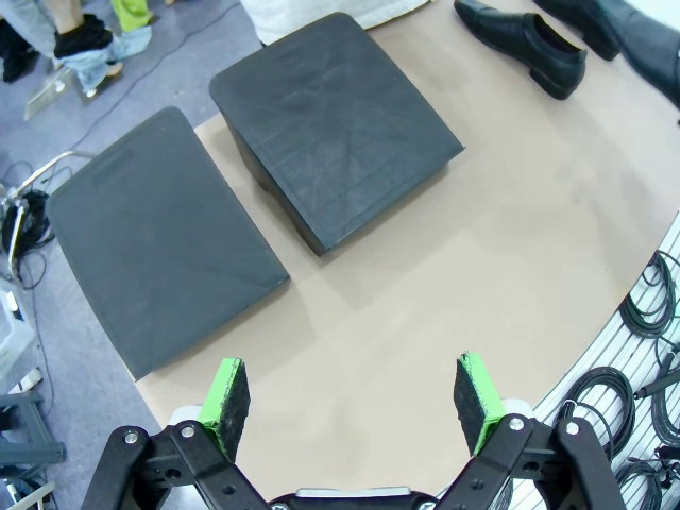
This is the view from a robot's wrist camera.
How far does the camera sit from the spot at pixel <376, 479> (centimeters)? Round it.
40

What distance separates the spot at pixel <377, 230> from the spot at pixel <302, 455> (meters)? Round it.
0.29

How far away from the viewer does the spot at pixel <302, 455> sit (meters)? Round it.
0.41

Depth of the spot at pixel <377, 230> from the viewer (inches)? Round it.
19

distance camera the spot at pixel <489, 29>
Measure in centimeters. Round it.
54

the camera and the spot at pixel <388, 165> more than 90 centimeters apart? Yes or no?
No

